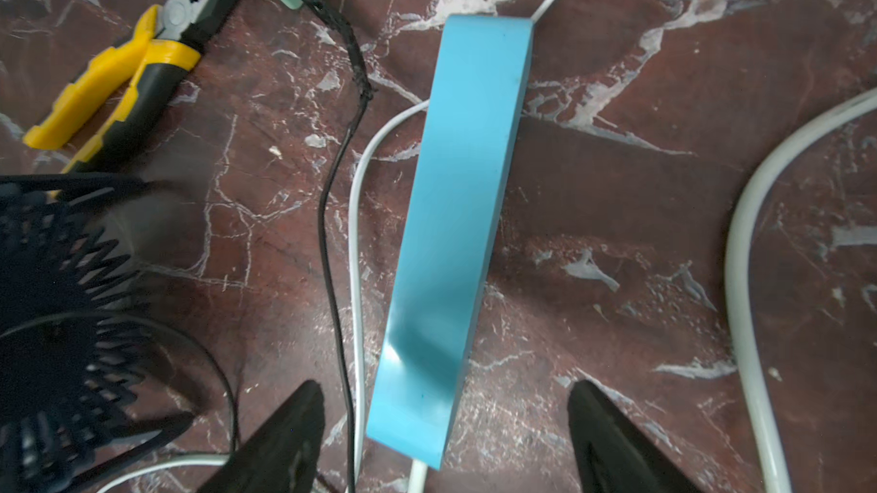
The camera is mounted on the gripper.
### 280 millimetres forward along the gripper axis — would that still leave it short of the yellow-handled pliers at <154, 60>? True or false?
false

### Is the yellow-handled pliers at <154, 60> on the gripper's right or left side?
left

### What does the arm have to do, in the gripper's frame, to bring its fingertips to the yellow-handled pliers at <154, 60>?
166 millimetres to the left, then 77 millimetres up, then 137 millimetres forward

